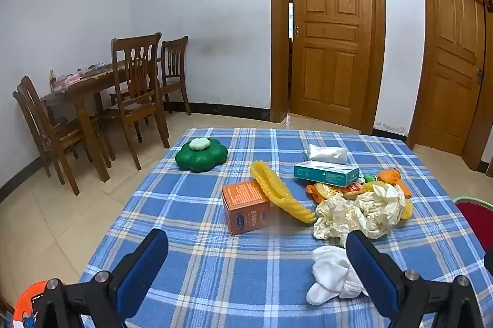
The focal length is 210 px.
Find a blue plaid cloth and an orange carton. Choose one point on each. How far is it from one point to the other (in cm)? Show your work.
Blue plaid cloth: at (225, 315), depth ≈ 16.1 cm
Orange carton: at (246, 203), depth ≈ 22.9 cm
Gap in the image plane ≈ 10.0 cm
Depth gap = 22.9 - 16.1 = 6.8 cm
Straight-line distance = √(gap in the image plane² + depth gap²) = √(10.0² + 6.8²) = 12.1 cm
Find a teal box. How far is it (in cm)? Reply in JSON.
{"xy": [342, 176], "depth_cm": 26.4}
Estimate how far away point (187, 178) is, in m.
0.340
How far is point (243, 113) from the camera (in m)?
2.135
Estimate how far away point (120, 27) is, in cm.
186.8
